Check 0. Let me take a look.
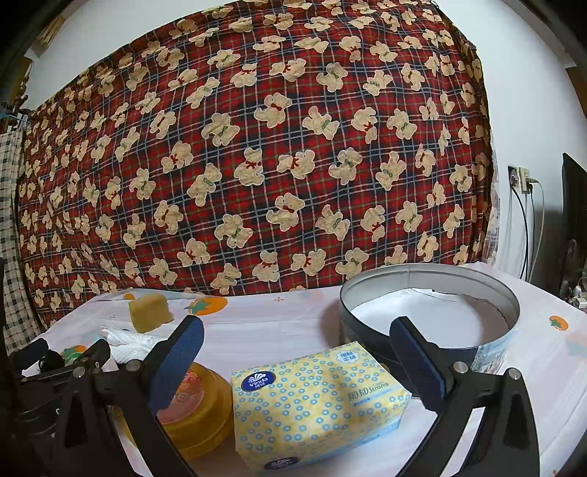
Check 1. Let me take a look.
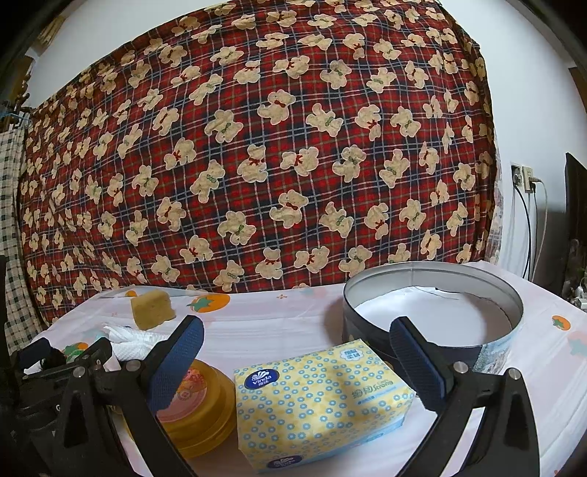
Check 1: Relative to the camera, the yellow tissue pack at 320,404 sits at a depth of 5.2 inches.
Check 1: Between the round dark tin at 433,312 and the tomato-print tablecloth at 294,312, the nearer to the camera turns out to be the round dark tin.
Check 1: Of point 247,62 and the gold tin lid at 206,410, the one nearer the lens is the gold tin lid at 206,410.
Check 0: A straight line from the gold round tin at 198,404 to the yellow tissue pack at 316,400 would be 3.7 inches long.
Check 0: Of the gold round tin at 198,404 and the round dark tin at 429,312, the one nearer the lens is the gold round tin.
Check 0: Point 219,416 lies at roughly 5.4 inches from the camera.
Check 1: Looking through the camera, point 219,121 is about 14.6 inches away.
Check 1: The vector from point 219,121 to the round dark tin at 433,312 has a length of 20.6 inches.
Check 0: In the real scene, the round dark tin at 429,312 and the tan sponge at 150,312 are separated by 19.4 inches, point to point.
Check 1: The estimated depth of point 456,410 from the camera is 1.7 inches.
